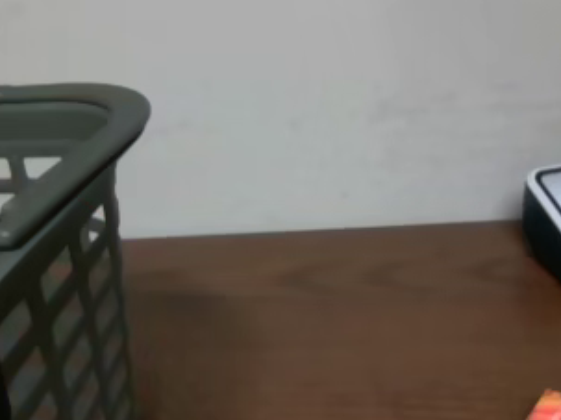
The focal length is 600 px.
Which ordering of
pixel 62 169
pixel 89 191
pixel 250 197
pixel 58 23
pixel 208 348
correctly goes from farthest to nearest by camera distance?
pixel 250 197
pixel 58 23
pixel 208 348
pixel 89 191
pixel 62 169

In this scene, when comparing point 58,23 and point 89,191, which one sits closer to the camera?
point 89,191

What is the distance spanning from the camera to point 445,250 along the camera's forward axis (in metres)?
0.66

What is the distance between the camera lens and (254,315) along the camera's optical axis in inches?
23.22

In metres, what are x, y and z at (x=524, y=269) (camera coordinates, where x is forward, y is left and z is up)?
(0.616, -0.251, -0.061)

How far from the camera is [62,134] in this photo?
0.32m

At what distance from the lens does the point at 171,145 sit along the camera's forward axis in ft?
2.25

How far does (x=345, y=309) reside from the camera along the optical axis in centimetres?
58.3

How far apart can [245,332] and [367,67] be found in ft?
0.98

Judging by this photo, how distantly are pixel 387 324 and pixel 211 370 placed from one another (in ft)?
0.54

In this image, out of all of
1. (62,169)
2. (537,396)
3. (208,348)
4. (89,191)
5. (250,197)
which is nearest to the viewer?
(62,169)

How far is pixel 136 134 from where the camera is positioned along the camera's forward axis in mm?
265

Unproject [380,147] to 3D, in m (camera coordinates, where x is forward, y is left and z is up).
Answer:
(0.672, -0.112, 0.071)

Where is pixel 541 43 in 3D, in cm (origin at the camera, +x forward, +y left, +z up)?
(60.7, -27.0, 17.2)

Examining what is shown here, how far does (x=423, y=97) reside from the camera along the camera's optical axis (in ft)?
2.11

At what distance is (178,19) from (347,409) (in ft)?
1.35

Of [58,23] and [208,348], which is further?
[58,23]

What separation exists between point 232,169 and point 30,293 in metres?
0.49

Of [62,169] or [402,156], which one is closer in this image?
[62,169]

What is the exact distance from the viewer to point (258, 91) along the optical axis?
0.65m

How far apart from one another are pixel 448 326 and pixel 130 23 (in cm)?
43.7

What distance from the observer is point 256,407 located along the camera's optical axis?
0.48 m
